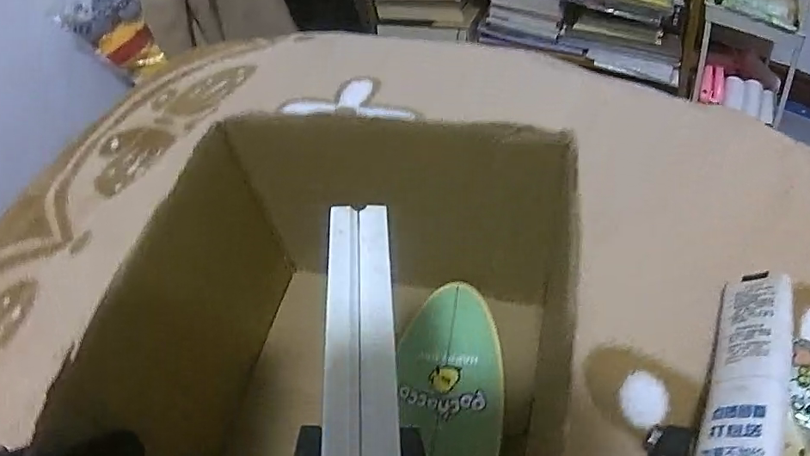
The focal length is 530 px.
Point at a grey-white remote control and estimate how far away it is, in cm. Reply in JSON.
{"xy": [359, 391], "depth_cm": 11.1}
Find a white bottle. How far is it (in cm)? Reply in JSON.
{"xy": [738, 416], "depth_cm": 17.4}
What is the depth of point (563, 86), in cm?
36.1
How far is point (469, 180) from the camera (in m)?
0.193
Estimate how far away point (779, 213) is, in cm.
25.7
